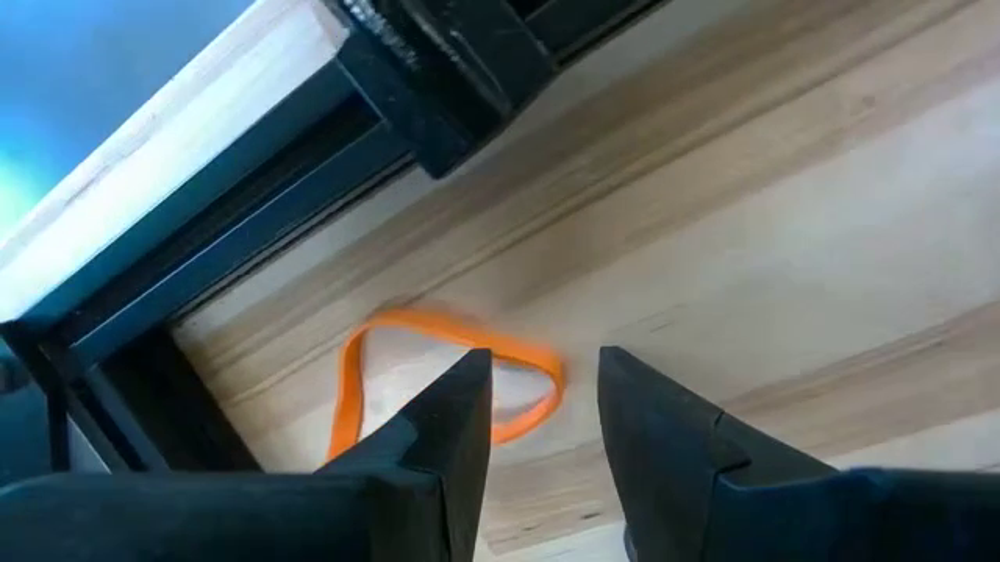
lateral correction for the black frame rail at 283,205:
left
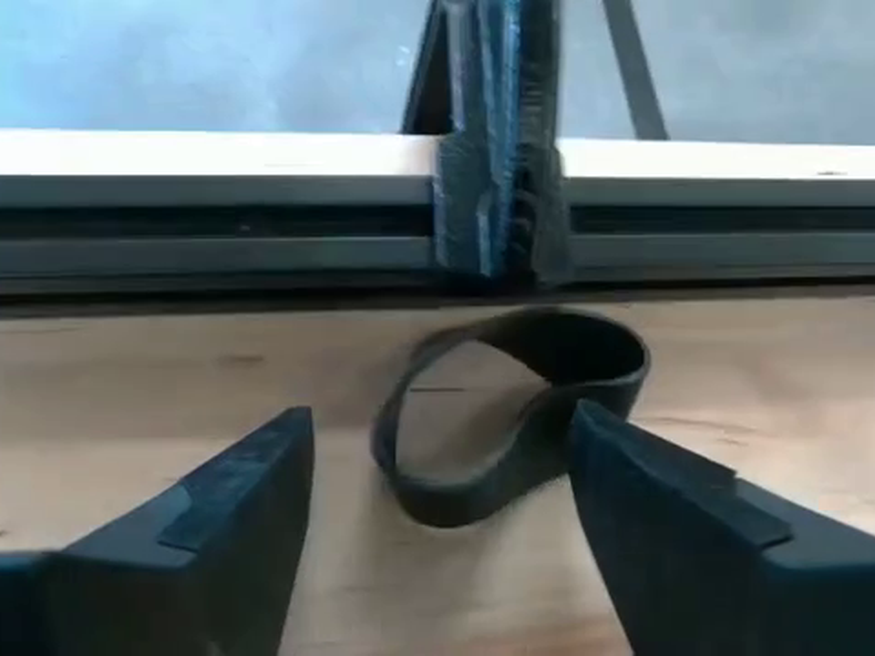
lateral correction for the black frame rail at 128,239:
left
